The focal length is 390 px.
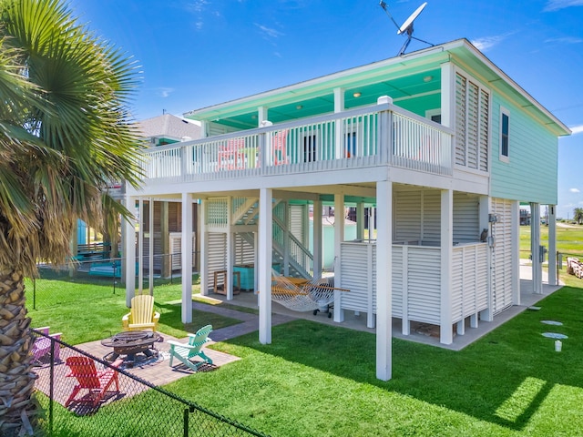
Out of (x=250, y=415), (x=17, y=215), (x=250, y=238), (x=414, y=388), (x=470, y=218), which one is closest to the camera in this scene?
(x=17, y=215)

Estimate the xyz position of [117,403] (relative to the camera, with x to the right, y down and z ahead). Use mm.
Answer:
(-2325, 2471, 5191)

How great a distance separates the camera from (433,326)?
891 cm

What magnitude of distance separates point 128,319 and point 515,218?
10603 mm

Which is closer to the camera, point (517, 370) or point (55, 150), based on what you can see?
point (55, 150)

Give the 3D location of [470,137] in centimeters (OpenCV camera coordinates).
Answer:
(412, -187, 895)

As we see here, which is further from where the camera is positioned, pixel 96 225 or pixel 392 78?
pixel 392 78

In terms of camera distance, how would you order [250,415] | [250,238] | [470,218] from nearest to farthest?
[250,415]
[470,218]
[250,238]

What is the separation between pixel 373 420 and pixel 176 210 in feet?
49.9

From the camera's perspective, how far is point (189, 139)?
32.4 feet

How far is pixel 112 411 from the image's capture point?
16.4ft

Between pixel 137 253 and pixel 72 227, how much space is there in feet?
46.0

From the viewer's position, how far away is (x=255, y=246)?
1230 centimetres

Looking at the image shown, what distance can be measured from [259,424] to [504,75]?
30.2ft

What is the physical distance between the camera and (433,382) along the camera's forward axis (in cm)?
580

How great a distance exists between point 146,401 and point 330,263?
16.2m

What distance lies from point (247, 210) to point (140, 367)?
599 centimetres

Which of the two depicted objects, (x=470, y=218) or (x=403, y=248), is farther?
(x=470, y=218)

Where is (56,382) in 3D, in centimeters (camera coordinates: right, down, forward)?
(-361, 252, 598)

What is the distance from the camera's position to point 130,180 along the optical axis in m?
5.69

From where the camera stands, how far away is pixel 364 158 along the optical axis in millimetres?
6312

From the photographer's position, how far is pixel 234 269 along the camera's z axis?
44.2 ft

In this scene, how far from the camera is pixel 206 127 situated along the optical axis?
13.0m
